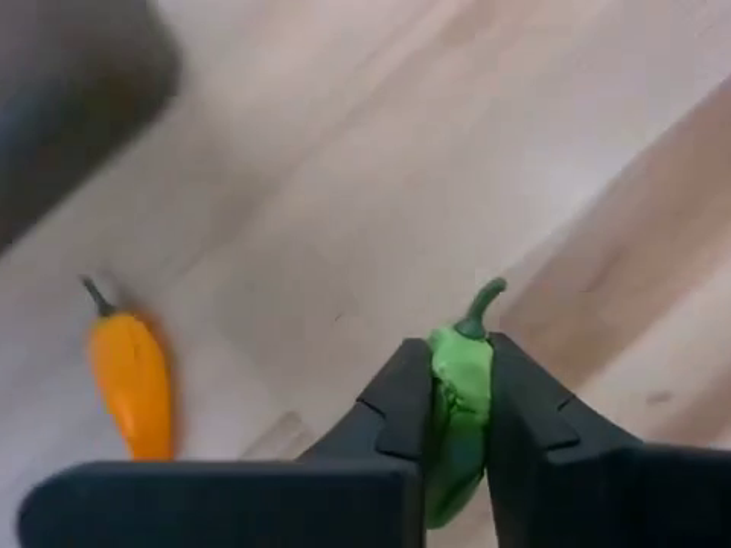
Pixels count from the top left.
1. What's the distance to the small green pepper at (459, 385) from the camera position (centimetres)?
About 8.4 cm.
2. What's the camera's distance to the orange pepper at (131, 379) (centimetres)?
About 14.6 cm.
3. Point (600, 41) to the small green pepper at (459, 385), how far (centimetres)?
About 13.2 cm.
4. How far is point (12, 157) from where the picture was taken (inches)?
About 5.5 in.
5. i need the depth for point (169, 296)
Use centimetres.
About 15.8 cm.
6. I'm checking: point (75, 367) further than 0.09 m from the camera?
Yes.
